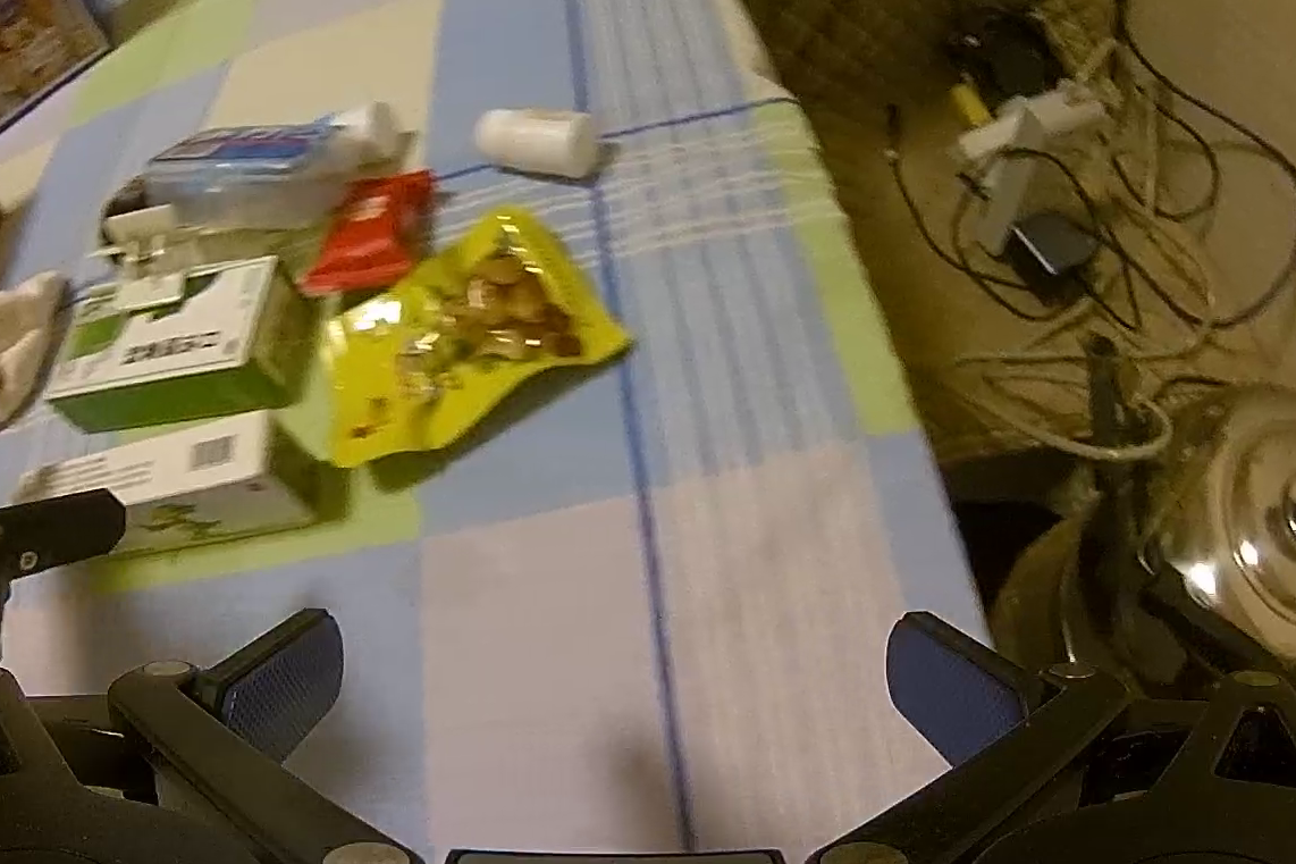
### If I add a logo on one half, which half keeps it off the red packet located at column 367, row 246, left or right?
right

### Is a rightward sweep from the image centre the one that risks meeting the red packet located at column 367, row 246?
no

